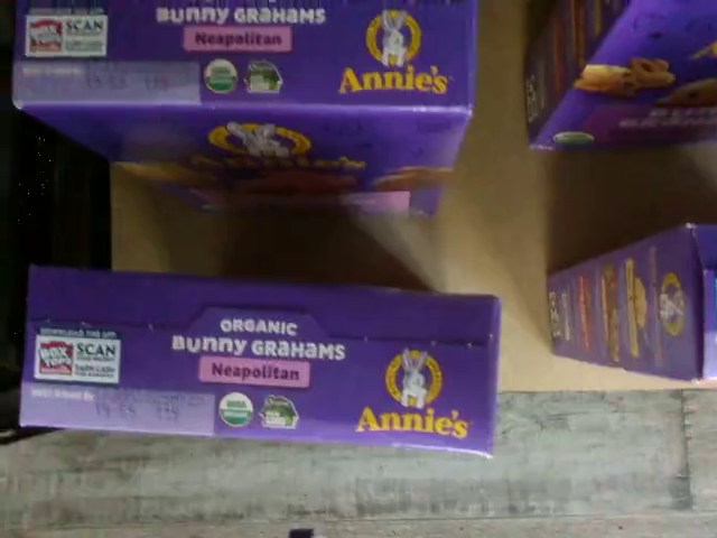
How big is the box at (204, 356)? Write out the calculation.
Real size ≈ 13.4 cm
Edge pixels: (26, 345), (495, 375)
Apparent size = sqrt((495 - 26)^2 + (375 - 345)^2) = 470 px
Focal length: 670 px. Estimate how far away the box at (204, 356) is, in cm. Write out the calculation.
Distance from the camera = focal length * real size / apparent size = 670 * 13.4 / 470 = 19.1 cm
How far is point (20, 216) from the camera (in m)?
0.343
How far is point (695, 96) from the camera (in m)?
0.302
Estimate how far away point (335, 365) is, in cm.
19.1
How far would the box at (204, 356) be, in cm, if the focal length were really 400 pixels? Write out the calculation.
Distance from the camera = focal length * real size / apparent size = 400 * 13.4 / 470 = 11.4 cm
